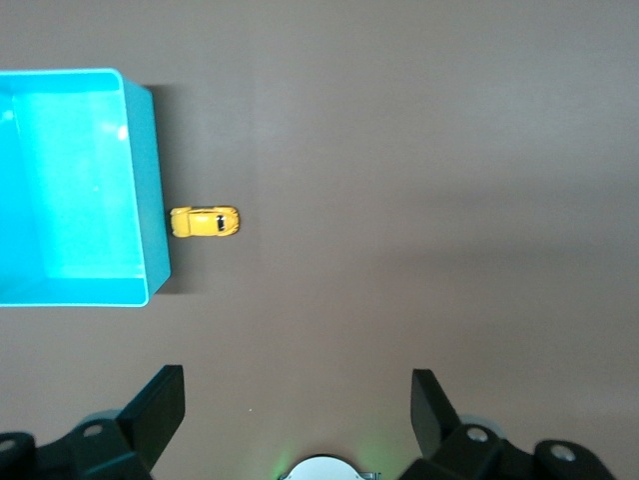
Q1. How far from the camera would you say the yellow beetle car at (205, 221) is?
A1. about 59.7 cm

Q2. How far from the camera would you say the turquoise bin at (149, 200) is?
A2. about 57.1 cm

Q3. How far from the camera would you say the surface at (540, 155) is?
A3. about 58.3 cm

Q4. How far from the camera would you say the surface at (504, 46) is?
A4. about 54.9 cm

Q5. How far from the camera would you say the surface at (116, 111) is?
A5. about 59.3 cm

